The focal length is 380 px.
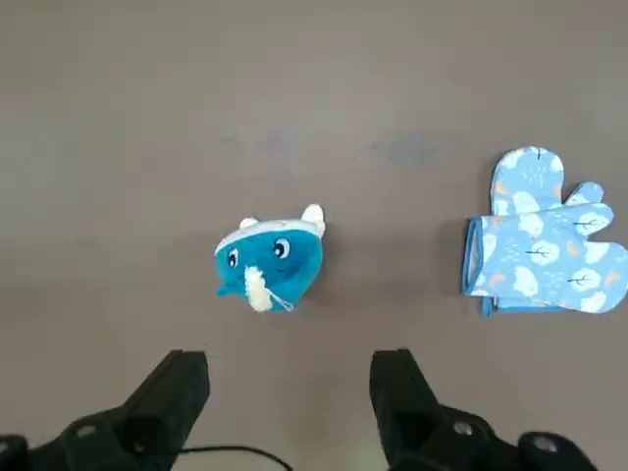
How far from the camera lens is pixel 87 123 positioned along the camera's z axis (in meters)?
0.599

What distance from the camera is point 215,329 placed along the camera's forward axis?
2.140 feet

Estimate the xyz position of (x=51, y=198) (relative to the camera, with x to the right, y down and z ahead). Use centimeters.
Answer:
(-43.8, -6.8, 62.1)

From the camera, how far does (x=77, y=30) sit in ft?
1.890

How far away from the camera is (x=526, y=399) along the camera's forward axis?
2.157 ft

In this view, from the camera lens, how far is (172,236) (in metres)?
0.626

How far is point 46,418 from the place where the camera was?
69.1 centimetres

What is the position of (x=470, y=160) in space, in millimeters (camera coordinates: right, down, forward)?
(241, -124, 593)

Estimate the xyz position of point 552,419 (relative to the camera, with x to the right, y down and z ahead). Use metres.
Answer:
(0.416, 0.317, 0.663)

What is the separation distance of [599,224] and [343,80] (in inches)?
17.75

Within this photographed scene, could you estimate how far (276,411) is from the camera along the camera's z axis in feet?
2.218

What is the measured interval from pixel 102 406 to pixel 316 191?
21.67 inches

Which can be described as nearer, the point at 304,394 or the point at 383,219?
the point at 383,219

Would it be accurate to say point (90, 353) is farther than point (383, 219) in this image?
Yes

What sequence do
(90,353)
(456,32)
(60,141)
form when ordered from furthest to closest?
(90,353)
(60,141)
(456,32)

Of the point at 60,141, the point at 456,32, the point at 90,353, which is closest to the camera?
the point at 456,32

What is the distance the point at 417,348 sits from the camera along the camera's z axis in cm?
64.8

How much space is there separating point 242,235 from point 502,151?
1.383 feet

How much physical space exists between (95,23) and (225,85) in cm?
21.7

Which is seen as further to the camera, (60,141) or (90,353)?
(90,353)

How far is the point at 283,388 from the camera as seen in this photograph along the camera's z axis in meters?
0.668

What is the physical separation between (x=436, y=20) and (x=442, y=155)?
199mm

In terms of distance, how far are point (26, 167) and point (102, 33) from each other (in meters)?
0.248
